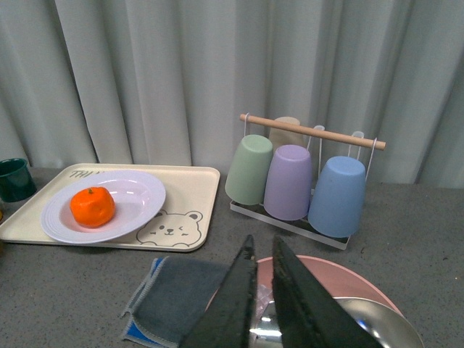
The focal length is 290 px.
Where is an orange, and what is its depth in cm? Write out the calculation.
Pixel: (92, 206)
Endpoints: (84, 189), (102, 225)
Apparent size = sqrt((102 - 84)^2 + (225 - 189)^2) = 40 px
Actual size: about 7.3 cm
Distance = focal length * actual size / apparent size = 290 * 7.3 / 40 = 52.9 cm
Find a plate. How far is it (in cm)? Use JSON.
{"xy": [138, 192], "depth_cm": 62.0}
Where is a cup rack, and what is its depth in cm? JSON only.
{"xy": [301, 228], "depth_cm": 51.5}
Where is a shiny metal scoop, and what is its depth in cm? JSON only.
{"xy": [387, 325], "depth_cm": 26.0}
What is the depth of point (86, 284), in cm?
43.2
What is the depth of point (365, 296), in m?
0.303
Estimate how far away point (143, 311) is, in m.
0.373
